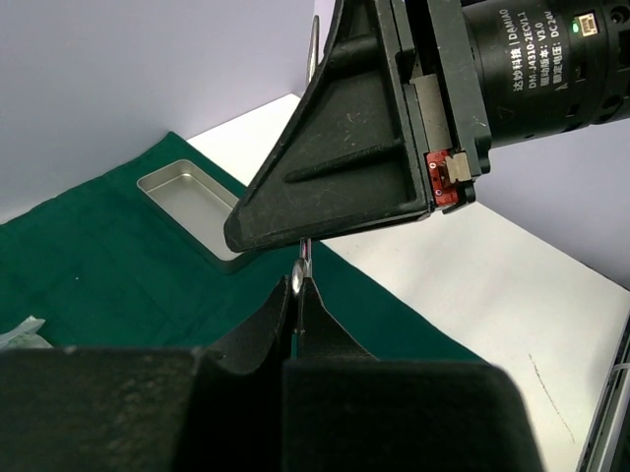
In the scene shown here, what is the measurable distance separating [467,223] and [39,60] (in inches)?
24.06

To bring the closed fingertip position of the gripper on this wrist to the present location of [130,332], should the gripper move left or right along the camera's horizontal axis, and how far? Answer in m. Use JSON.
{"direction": "left", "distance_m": 0.198}

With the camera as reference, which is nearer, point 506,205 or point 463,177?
point 463,177

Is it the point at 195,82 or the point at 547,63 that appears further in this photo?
the point at 195,82

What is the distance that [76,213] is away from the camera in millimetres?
521

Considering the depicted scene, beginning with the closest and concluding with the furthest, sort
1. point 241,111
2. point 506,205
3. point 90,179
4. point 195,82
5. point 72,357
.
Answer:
point 72,357 → point 90,179 → point 195,82 → point 506,205 → point 241,111

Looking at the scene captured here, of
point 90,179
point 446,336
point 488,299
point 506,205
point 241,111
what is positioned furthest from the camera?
point 241,111

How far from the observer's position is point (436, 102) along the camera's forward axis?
0.419ft

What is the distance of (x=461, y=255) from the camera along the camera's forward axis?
0.57 metres

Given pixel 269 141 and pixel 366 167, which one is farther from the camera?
pixel 269 141

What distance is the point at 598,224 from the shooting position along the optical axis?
0.58 metres

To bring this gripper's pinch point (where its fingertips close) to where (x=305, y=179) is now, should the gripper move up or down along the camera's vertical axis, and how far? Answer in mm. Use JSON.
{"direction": "up", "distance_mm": 40}

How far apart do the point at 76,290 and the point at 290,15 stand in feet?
1.84

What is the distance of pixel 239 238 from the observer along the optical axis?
5.90 inches

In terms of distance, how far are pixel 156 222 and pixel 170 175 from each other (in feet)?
0.30

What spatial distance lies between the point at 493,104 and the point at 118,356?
0.14 meters

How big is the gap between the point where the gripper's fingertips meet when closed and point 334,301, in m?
0.34

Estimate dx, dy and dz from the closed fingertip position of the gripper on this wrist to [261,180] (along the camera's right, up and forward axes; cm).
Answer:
(-1.4, 4.0, -0.2)

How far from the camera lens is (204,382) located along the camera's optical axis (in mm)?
37

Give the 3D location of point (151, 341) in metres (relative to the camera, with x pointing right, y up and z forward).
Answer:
(-0.179, -0.114, 0.423)

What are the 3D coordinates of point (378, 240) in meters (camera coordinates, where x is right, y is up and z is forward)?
(0.095, -0.003, 0.564)

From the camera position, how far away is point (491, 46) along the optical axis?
0.13 m

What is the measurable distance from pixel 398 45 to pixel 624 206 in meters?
0.59

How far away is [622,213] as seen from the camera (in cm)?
54.8

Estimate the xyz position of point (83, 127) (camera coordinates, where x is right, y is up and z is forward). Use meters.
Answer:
(-0.310, 0.150, 0.514)

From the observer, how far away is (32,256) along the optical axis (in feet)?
1.55

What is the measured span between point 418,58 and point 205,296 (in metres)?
0.40
